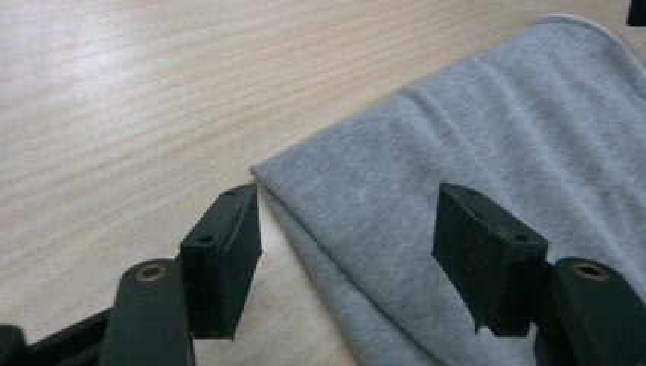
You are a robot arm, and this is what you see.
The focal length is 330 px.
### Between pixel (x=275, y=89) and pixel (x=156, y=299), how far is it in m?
0.141 m

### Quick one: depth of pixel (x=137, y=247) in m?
Estimated at 0.122 m.

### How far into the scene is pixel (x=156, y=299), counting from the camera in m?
Close to 0.057 m.

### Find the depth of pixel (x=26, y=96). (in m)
Pixel (x=26, y=96) sits about 0.145 m away.

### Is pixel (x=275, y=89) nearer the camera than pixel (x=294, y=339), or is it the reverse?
Pixel (x=294, y=339) is closer.

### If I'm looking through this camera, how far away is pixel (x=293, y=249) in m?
About 0.133 m.

